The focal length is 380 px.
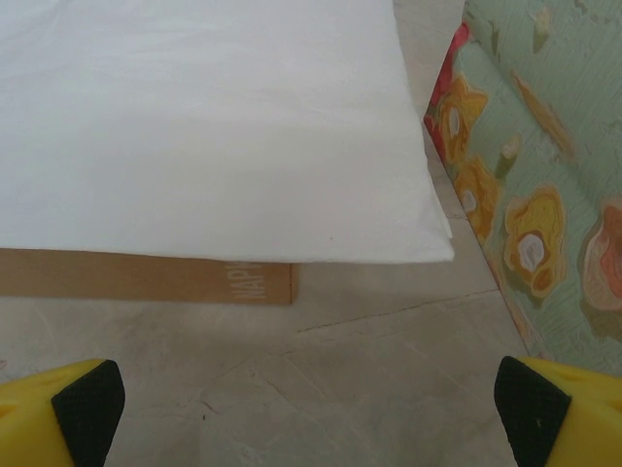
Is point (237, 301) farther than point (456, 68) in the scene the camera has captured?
No

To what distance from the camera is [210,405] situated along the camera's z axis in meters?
0.128

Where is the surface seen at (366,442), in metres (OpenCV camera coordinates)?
(0.020, 0.067, 0.123)

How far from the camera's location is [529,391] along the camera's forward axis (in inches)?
3.16

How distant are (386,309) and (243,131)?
0.283 ft

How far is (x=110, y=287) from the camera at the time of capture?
140mm

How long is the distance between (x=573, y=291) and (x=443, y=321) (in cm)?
4.5

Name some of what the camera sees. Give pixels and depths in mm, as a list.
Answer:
- floral paper bag (545, 195): 129 mm
- brown box (146, 277): 132 mm

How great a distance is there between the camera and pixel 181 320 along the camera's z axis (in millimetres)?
145

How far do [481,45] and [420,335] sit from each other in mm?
123

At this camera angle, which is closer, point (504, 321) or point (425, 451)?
point (425, 451)

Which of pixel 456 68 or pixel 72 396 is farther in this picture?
pixel 456 68

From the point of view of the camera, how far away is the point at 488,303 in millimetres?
153

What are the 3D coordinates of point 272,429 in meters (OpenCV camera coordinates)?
(-0.011, 0.064, 0.124)

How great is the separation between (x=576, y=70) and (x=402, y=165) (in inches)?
2.37

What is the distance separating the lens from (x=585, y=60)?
0.109 metres

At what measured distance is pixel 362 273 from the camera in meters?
0.160

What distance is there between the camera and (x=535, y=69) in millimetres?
127
